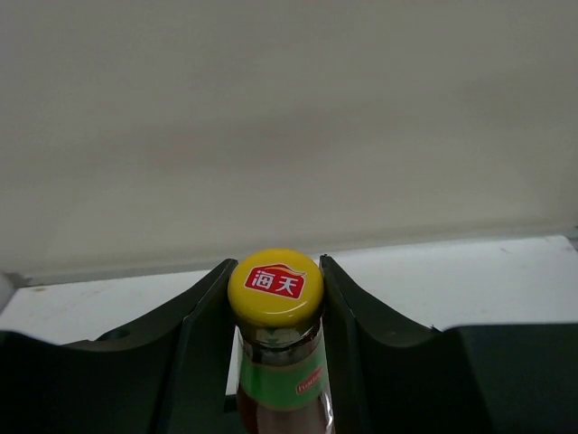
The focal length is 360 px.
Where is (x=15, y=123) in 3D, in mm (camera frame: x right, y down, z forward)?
(-420, -148, 537)

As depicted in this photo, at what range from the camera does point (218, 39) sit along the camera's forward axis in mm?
440

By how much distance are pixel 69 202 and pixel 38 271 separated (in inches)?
10.83

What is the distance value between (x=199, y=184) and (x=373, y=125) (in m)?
0.303

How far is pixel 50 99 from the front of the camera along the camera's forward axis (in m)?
0.506

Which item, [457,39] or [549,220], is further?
[549,220]

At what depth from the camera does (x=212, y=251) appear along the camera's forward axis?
0.736m

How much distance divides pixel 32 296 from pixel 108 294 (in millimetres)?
185

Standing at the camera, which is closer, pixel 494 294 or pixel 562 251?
pixel 494 294

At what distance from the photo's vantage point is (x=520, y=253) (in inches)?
24.16

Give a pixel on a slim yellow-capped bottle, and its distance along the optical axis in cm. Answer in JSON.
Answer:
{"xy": [275, 287], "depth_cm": 12.0}

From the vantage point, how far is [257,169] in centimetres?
58.1

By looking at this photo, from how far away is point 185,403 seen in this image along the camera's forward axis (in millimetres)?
73

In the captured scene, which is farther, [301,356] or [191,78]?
[191,78]

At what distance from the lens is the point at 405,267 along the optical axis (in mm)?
635

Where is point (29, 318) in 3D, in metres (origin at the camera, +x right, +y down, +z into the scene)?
(-0.518, 0.195, 0.696)

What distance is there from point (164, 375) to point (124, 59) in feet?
1.658

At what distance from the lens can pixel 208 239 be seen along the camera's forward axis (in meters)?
0.709
